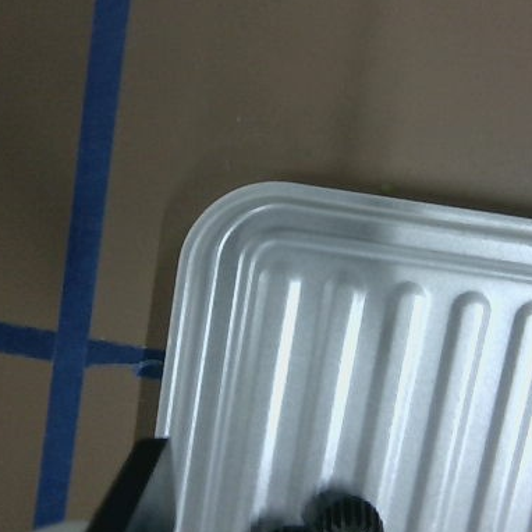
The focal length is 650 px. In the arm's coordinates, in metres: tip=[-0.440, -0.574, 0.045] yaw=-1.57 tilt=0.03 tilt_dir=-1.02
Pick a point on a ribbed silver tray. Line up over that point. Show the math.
Ribbed silver tray: at (400, 354)
Spot straight below the gripper: (351, 383)
Error right in the image ≈ 0.016 m
Error up in the image ≈ 0.010 m
Image right, in the arm's axes = (cos(yaw), sin(yaw)) = (cos(-1.57), sin(-1.57)) = (0.001, -1.000)
Image up, in the arm's axes = (-sin(yaw), cos(yaw)) = (1.000, 0.001)
Move = error right × image right + error up × image up = 0.016 × (0.001, -1.000) + 0.010 × (1.000, 0.001) = (0.010, -0.016) m
Goal = tip + move = (-0.440, -0.574) + (0.010, -0.016) = (-0.430, -0.590) m
Distance to move = √(0.010² + (-0.016)²) = 0.019 m
Lined up before moving (within 0.02 m)? 0.019 < 0.02, so yes
